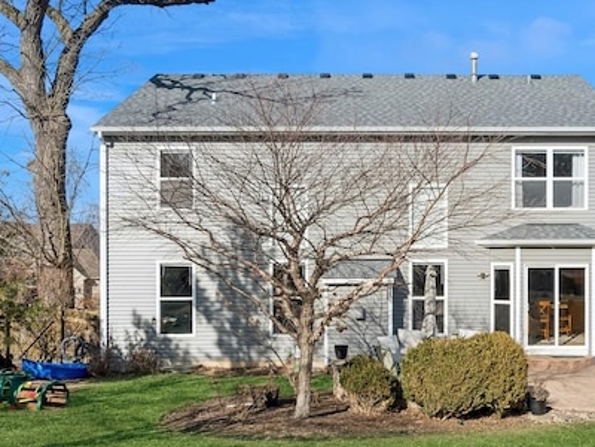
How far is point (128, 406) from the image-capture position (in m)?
11.8

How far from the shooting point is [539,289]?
52.6ft

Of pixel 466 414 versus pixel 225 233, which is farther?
pixel 225 233

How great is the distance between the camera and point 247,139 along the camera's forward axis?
47.7 ft

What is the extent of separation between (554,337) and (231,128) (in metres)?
8.71

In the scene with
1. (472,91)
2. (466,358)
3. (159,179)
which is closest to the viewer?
(466,358)

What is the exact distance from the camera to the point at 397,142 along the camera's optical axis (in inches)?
588

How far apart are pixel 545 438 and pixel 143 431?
17.2ft

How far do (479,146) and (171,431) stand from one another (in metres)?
10.3

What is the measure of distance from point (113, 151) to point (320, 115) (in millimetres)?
5023

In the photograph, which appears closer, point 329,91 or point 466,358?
point 466,358

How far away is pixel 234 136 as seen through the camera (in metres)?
16.6

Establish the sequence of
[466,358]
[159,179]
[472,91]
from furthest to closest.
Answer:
[472,91] → [159,179] → [466,358]

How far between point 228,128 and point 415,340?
641 cm

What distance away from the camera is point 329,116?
17.6 m

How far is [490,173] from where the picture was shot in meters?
17.0

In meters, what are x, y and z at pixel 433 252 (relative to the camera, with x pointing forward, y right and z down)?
(17.03, 3.28, 0.70)

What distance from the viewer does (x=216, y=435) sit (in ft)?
30.6

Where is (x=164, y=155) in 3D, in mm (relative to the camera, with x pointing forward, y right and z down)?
(14199, -2563, -1302)

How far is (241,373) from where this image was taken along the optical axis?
16.6m

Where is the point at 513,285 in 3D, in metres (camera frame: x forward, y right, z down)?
(16.11, 4.99, 1.42)

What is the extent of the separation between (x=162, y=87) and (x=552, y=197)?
1057 centimetres
